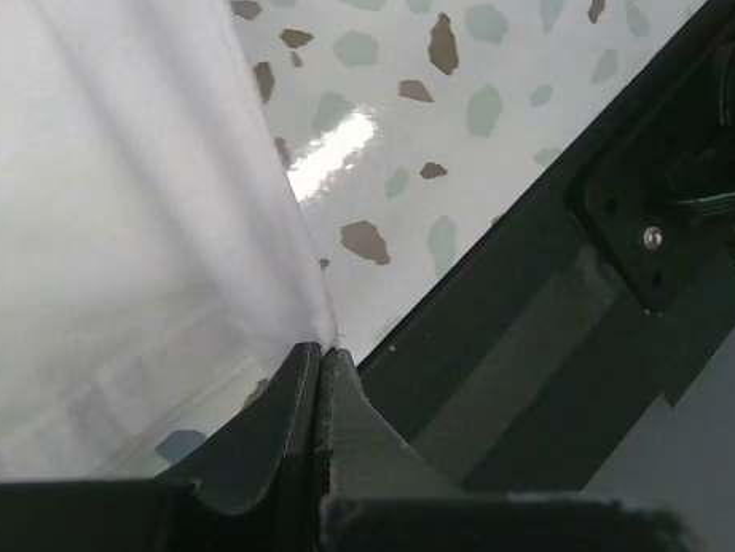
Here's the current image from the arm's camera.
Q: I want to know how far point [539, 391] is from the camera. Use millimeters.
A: 248
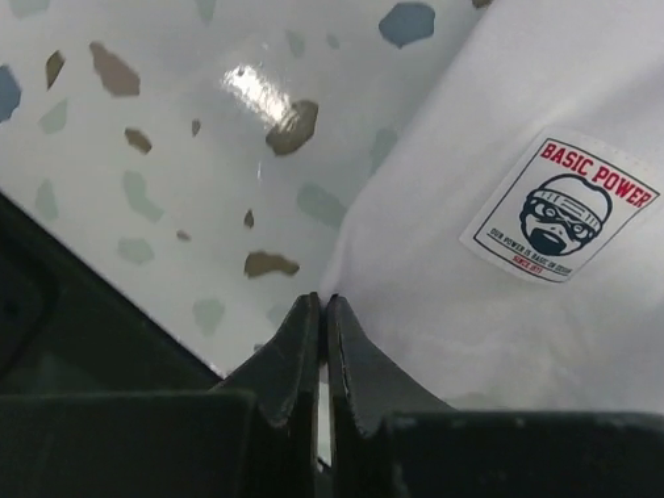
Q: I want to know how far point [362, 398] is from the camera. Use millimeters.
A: 77
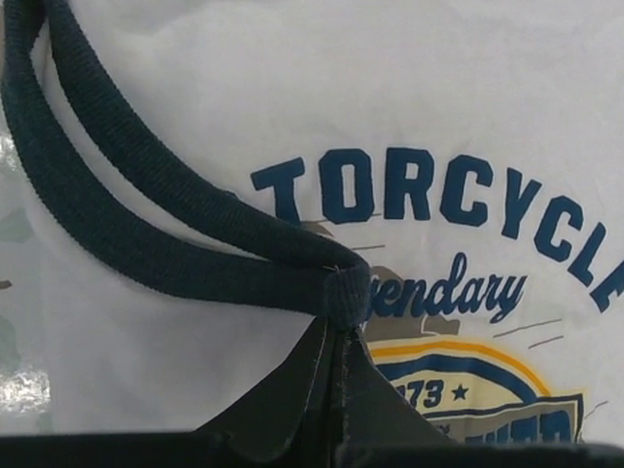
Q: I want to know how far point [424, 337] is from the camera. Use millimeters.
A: 200
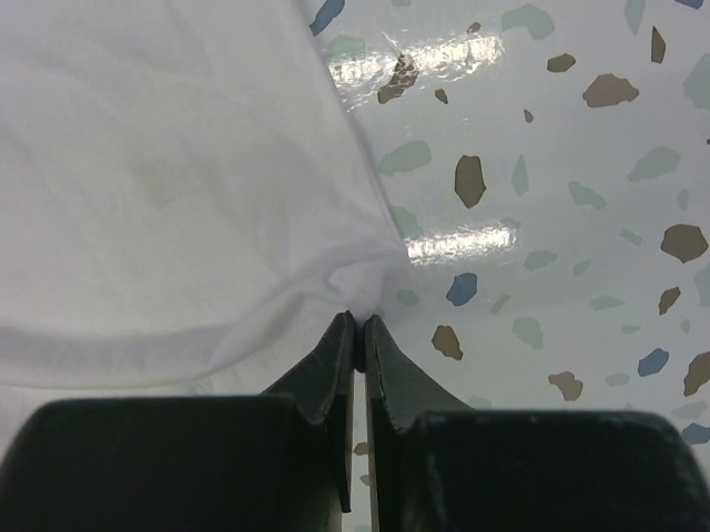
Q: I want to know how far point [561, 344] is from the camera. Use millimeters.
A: 198
